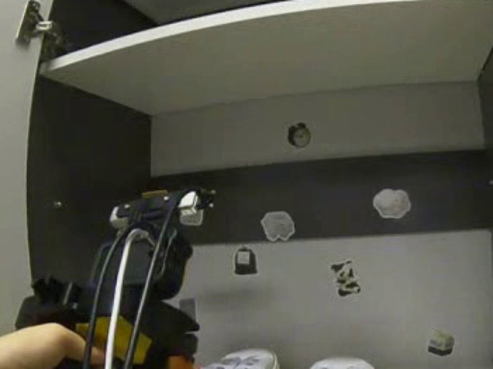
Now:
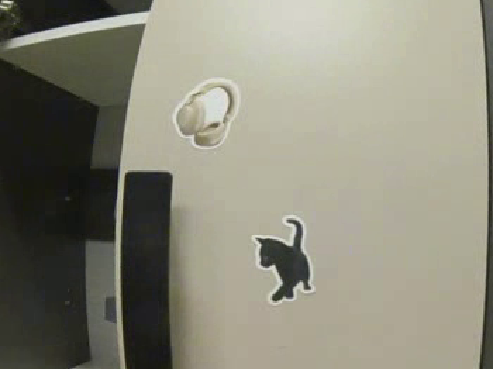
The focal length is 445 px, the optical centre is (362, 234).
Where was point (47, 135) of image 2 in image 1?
[106, 149]
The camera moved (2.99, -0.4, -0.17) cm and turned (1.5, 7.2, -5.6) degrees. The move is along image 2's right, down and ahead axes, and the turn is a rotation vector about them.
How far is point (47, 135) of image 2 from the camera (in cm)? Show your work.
Match in image 1: (106, 149)
Lens distortion: too large to triangulate
Depth: about 49.0 cm
